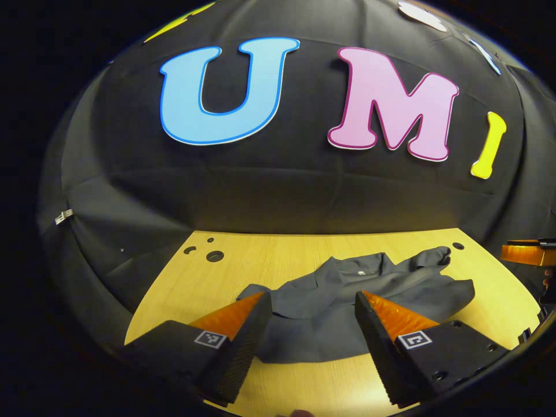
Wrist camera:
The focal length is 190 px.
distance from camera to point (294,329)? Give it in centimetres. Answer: Roughly 25.8 cm.
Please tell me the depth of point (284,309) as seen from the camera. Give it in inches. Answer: Approximately 12.1 in.
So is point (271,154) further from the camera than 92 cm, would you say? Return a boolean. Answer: False
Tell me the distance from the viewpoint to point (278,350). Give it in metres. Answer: Maybe 0.215 m.
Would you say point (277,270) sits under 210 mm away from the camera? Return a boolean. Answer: False
